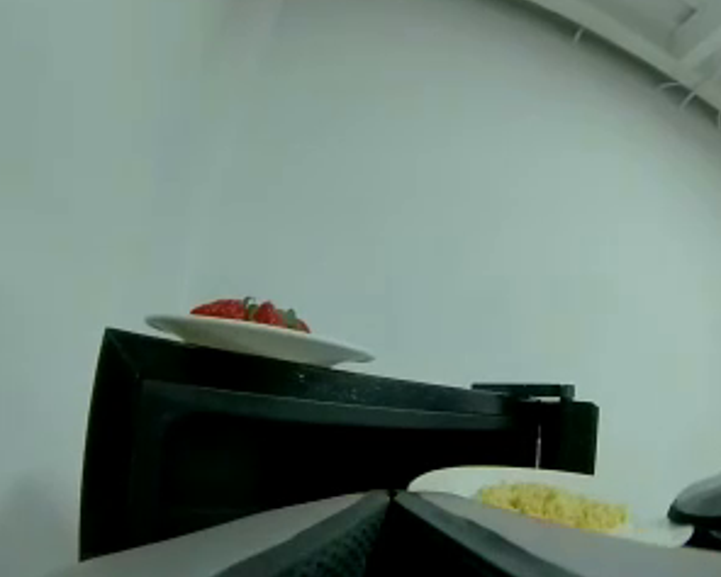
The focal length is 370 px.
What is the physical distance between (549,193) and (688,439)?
1183 mm

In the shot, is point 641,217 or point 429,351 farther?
point 641,217

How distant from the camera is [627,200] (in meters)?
1.27

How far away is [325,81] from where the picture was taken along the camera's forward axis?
1.16 metres

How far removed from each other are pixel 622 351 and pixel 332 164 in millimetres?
1200

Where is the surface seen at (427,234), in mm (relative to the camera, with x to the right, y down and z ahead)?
(202, -165, 1100)

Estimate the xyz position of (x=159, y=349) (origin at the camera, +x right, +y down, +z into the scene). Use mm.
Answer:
(-98, 29, 168)

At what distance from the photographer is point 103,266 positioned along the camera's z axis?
28.52 inches

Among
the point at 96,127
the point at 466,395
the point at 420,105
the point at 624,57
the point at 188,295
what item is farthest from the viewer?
the point at 624,57

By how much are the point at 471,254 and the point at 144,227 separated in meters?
0.93

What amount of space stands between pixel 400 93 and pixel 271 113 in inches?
17.36

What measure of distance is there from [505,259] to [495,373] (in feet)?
1.21

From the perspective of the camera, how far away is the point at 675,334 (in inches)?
46.98

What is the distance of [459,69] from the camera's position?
125.3 cm

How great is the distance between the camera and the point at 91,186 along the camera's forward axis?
644mm

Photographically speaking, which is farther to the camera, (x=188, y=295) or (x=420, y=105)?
(x=420, y=105)

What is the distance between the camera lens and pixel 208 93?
1.02m

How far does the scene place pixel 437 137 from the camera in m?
1.18

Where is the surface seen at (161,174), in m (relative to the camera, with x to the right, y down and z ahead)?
(-0.539, -0.313, 0.928)

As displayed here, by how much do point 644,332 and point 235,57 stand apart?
1.75 meters

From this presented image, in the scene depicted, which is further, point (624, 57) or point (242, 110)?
point (624, 57)

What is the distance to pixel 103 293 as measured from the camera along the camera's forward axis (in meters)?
0.73

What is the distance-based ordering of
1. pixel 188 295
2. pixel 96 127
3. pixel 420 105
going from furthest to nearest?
1. pixel 420 105
2. pixel 188 295
3. pixel 96 127
